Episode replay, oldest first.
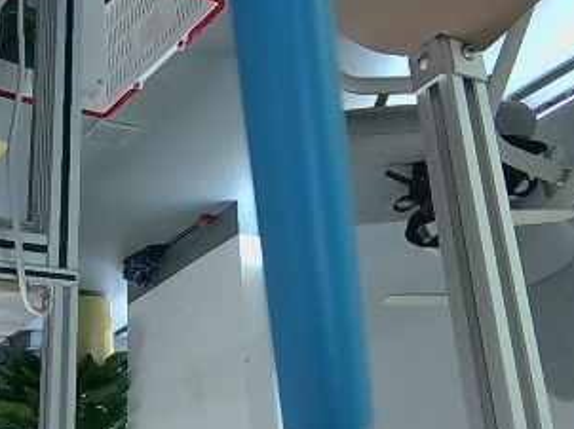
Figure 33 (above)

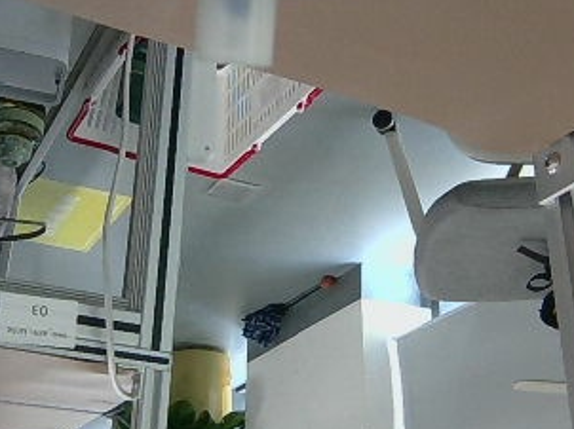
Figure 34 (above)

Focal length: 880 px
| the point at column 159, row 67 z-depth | 44.0 in |
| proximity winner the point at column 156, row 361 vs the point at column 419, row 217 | The point at column 156, row 361 |
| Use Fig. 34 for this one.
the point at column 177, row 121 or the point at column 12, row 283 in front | The point at column 12, row 283 |
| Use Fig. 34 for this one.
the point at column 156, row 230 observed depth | 39.8 in |
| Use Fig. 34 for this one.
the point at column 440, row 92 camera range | 15.5 in |
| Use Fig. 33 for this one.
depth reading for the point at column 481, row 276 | 19.0 in |
